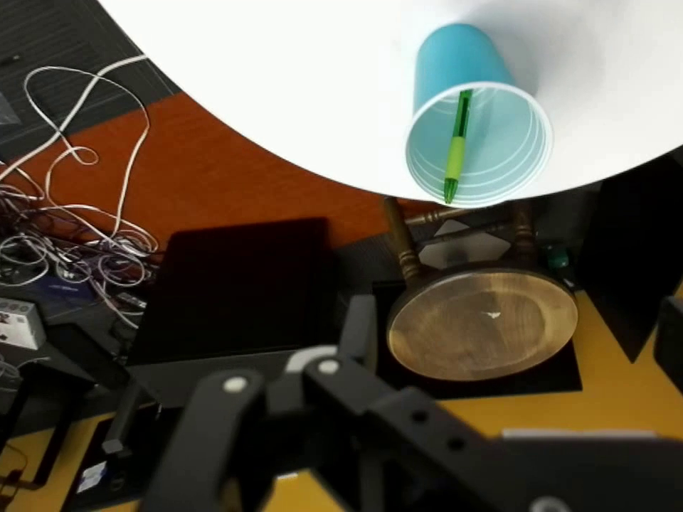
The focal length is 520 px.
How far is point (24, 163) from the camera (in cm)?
133.2
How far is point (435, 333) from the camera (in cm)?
94.1
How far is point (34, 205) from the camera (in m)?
1.429
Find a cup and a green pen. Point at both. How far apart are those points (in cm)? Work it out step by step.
Cup: at (455, 57), depth ≈ 33.2 cm
Green pen: at (457, 145), depth ≈ 36.0 cm
Difference across the image ≈ 5.0 cm
Depth difference = 36.0 - 33.2 = 2.8 cm
Distance = sqrt(difference across the image^2 + depth difference^2) = sqrt(5.0^2 + 2.8^2) = 5.7 cm
